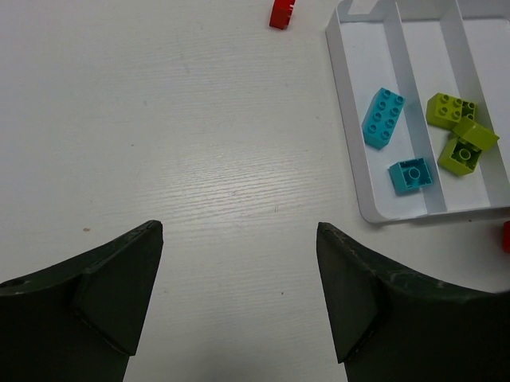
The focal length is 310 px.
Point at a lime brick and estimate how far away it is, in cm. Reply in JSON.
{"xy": [459, 158], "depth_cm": 34.9}
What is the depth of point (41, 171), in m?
0.327
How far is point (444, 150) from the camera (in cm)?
36.0
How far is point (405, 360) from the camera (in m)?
0.068
